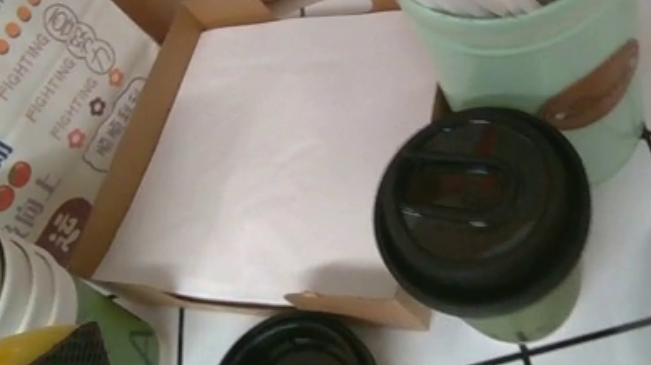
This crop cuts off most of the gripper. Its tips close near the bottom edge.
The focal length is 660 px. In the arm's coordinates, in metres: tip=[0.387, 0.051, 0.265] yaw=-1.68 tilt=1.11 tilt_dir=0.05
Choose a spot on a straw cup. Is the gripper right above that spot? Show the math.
Straw cup: pixel (543, 50)
Where the gripper would land: below the image
Error right in the image ≈ 0.018 m
Error up in the image ≈ 0.150 m
Image right, in the arm's axes = (cos(yaw), sin(yaw)) = (cos(-1.68), sin(-1.68)) = (-0.109, -0.994)
Image up, in the arm's axes = (-sin(yaw), cos(yaw)) = (0.994, -0.109)
Move = error right × image right + error up × image up = 0.018 × (-0.109, -0.994) + 0.150 × (0.994, -0.109) = (0.147, -0.034) m
Target = tip + move = (0.387, 0.051) + (0.147, -0.034) = (0.534, 0.017) m
Length of the move = √(0.147² + (-0.034)²) = 0.151 m
Lined up (within 0.02 m)? 0.151 ≥ 0.02, so no
